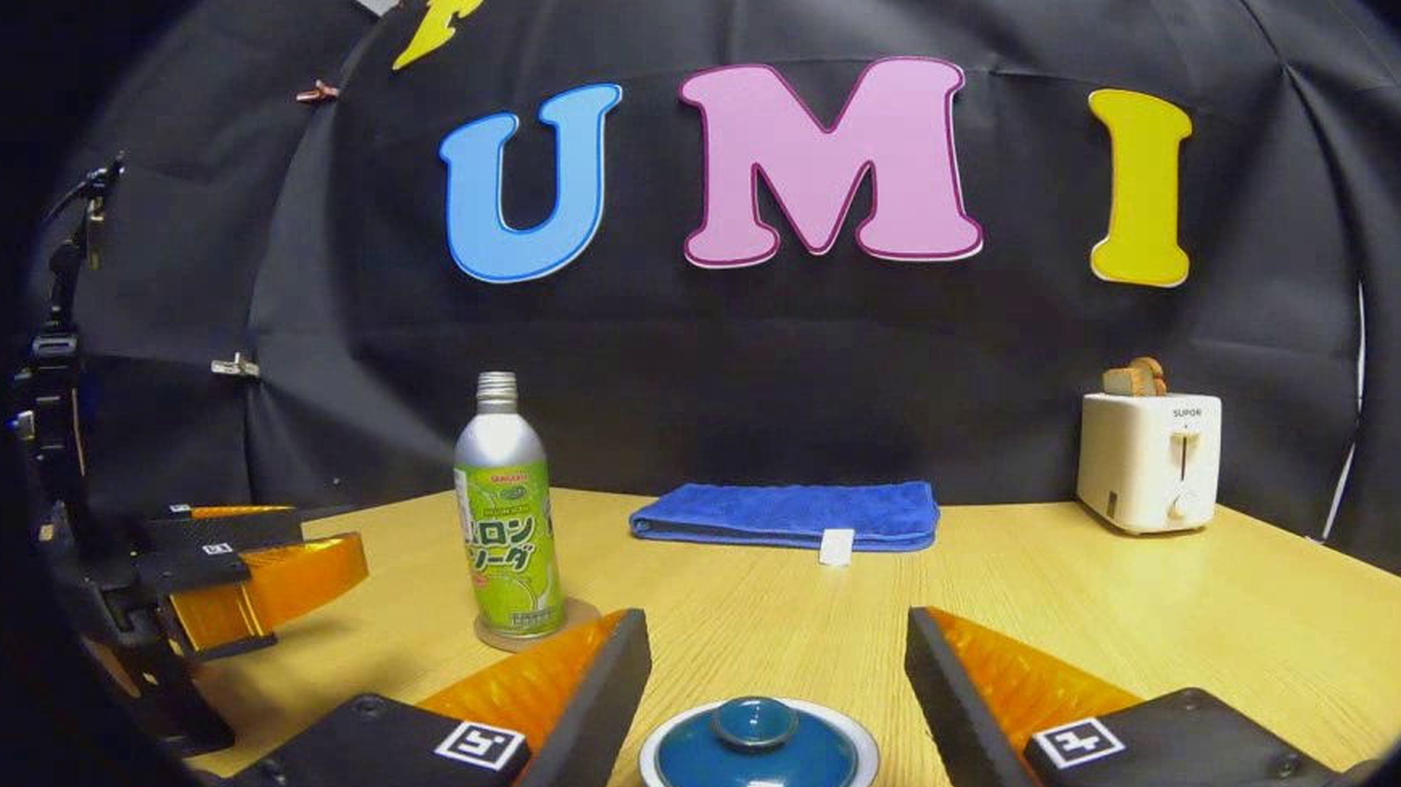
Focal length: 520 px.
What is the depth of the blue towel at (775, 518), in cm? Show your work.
Physical size ≈ 37.8 cm
Edge pixels: (631, 520), (937, 516)
Apparent size = √((937 − 631)² + (520 − 516)²) = 306 px
Distance from the camera = focal length × physical size / apparent size = 520 × 37.8 / 306 = 64.2 cm
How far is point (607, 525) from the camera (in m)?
0.64
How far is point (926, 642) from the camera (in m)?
0.12
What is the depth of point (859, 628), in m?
0.35
